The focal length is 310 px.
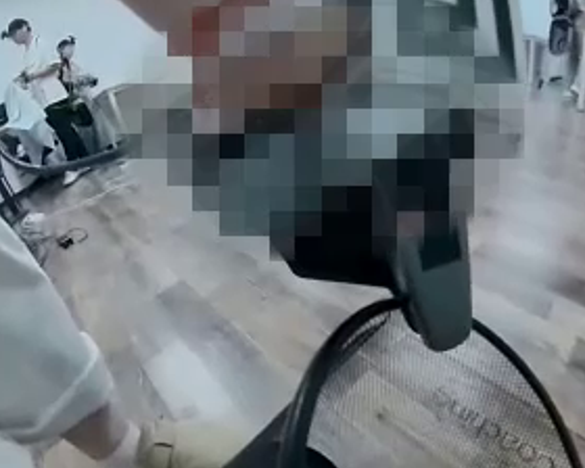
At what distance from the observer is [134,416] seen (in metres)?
0.482

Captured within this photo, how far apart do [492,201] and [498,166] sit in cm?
39.0

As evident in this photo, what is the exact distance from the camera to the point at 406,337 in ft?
1.728

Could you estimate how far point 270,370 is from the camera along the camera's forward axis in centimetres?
52.5

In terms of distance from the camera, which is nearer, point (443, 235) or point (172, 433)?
point (443, 235)

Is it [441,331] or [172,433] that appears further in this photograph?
[172,433]

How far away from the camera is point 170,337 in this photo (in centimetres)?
65.6

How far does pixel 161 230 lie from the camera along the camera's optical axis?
1.194 meters

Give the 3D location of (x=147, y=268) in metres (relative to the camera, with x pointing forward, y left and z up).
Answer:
(0.961, 0.467, -0.096)

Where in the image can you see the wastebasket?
[487, 408]

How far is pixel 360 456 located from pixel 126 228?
1.324 m

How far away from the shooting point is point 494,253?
2.306ft

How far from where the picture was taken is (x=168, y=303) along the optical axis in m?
0.770

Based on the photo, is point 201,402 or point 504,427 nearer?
point 504,427

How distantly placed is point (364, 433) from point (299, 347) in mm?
213

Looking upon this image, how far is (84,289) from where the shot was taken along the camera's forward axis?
0.951 metres

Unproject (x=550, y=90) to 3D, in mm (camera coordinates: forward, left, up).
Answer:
(2725, -2591, 1623)

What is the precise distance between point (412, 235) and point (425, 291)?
0.096 feet
